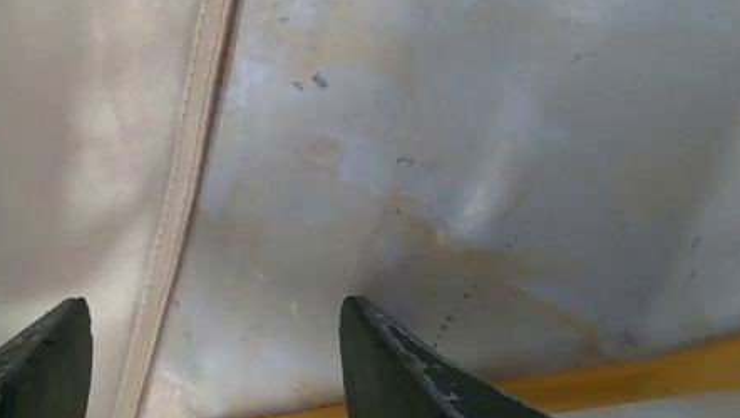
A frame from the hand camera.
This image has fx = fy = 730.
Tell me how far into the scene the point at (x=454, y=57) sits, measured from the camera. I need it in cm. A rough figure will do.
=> The point at (x=454, y=57) sits about 13 cm away.
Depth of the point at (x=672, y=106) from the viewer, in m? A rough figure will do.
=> About 0.12 m.
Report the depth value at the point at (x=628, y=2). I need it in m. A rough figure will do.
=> It's 0.12 m away.
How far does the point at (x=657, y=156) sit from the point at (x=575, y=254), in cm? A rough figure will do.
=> About 2 cm apart.
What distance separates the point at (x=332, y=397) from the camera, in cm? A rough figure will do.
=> It's about 16 cm away.
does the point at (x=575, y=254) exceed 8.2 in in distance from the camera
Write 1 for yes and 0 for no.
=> 0
